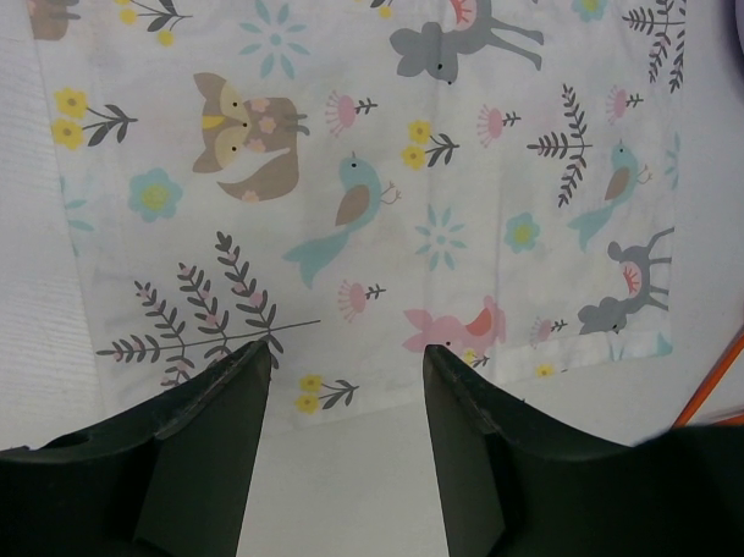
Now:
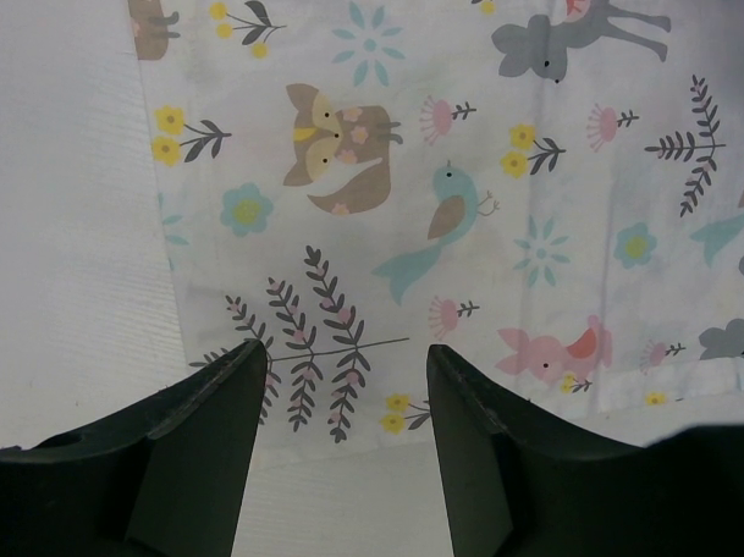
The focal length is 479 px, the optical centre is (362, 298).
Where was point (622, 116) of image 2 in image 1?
[506, 117]
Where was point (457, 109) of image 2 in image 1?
[360, 104]
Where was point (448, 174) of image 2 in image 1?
[353, 164]
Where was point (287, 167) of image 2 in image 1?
[196, 154]
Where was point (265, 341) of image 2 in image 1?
[177, 326]
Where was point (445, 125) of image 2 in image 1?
[349, 118]
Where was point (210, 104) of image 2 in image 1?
[115, 89]
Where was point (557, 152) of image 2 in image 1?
[452, 146]
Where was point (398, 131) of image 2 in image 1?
[305, 123]
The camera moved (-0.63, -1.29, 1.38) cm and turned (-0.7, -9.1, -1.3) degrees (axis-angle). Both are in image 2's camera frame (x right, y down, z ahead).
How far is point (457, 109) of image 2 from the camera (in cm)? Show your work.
Same point in image 1: (360, 104)
Lens distortion: small
Corrected for the turn = (360, 104) rotated by (0.7, 9.1, 1.3) degrees = (441, 95)
Disparity in x = 441 - 457 = -16 px
Pixels from centre = 441 - 362 = 79 px
Depth = (focal length * move right - pixels from centre * move ahead) / disparity = (479 * (-0.63) - 79 * 1.38) / (-16) = (-301.77 - 109.02) / (-16) = -410.79 / (-16) = 25.7 cm
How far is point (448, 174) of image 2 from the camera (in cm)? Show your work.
Same point in image 1: (353, 164)
Lens distortion: small
Corrected for the turn = (353, 164) rotated by (0.7, 9.1, 1.3) degrees = (433, 157)
Disparity in y = 157 - 174 = -17 px
Pixels from centre = 157 - 298 = -141 px
Depth = (focal length * move down - pixels from centre * move ahead) / disparity = (479 * (-1.29) - (-141) * 1.38) / (-17) = (-617.91 - (-194.58)) / (-17) = -423.33 / (-17) = 24.9 cm
